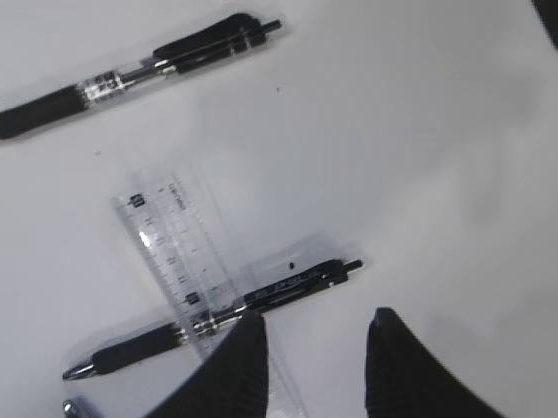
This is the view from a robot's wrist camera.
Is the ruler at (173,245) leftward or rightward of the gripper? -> left
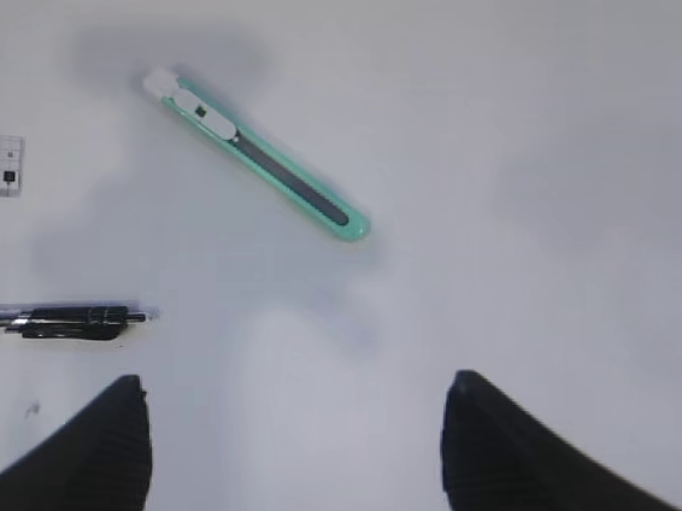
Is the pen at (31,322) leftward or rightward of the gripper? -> left
